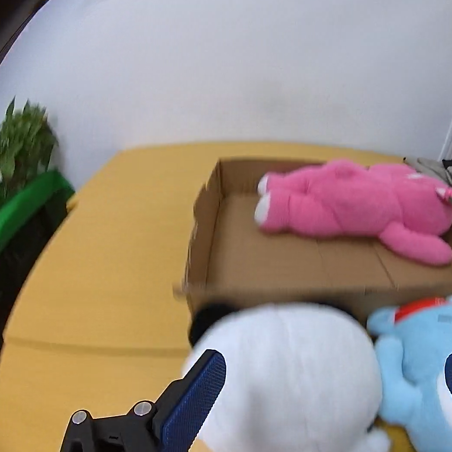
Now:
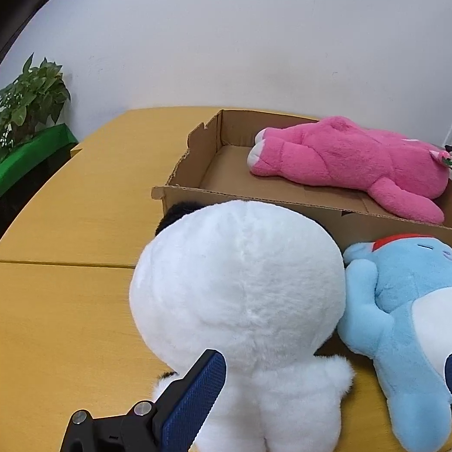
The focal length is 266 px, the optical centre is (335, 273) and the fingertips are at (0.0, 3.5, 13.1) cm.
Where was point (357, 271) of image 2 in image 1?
[385, 352]
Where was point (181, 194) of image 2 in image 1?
[206, 297]
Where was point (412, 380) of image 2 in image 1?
[439, 444]
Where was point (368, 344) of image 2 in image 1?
[402, 418]
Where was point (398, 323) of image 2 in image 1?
[425, 398]
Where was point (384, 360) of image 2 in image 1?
[415, 429]
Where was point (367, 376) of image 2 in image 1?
[400, 438]
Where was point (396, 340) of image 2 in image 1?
[425, 413]
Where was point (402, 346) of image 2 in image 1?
[430, 417]
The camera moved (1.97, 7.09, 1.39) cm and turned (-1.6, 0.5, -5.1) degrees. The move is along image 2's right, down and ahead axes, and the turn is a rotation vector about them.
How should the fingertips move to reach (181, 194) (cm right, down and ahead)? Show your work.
In image 1: (206, 297)
Lens distortion: too large to triangulate
Depth ≈ 19.3 cm
Right of the camera ≈ -13.2 cm
Down from the camera ≈ -6.7 cm
Offset = (right, down, depth) - fingertips = (-13.2, -6.7, 19.3) - (0.0, 3.5, 13.1) = (-13.2, -10.2, 6.2) cm
Is that point where the fingertips would close? no
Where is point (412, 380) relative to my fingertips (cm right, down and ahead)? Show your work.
In image 1: (439, 444)
Lens distortion: too large to triangulate
Depth ≈ 16.9 cm
Right of the camera ≈ 5.4 cm
Down from the camera ≈ 7.5 cm
Offset = (right, down, depth) - fingertips = (5.4, 7.5, 16.9) - (0.0, 3.5, 13.1) = (5.4, 4.0, 3.8) cm
Is that point where the fingertips would close? no
